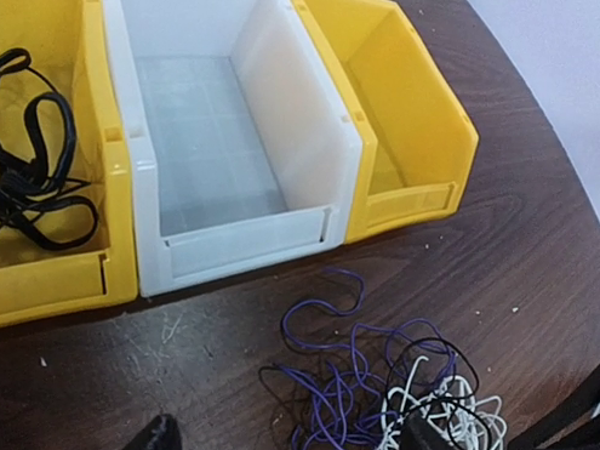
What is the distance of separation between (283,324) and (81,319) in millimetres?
115

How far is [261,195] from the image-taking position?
0.262 metres

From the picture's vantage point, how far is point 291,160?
0.831 ft

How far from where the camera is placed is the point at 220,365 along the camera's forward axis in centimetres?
21.0

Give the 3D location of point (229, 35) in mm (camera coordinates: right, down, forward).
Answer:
(-51, -138, 273)

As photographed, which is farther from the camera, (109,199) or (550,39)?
(550,39)

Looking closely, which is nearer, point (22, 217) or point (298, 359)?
point (22, 217)

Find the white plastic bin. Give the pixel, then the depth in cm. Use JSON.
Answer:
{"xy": [209, 142], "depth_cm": 26.0}

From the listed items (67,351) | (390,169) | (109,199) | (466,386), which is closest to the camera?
(109,199)

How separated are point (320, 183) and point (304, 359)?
10.4 cm

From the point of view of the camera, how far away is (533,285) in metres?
0.380

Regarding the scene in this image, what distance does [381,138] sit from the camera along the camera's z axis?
33.8 cm

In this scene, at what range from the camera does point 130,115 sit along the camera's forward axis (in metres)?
0.155

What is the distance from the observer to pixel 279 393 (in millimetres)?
219

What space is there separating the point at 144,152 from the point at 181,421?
0.445 feet

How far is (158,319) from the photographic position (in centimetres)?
20.4

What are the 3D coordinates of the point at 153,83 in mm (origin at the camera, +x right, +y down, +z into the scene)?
(-100, -98, 256)

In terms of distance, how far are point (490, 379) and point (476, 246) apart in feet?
0.396
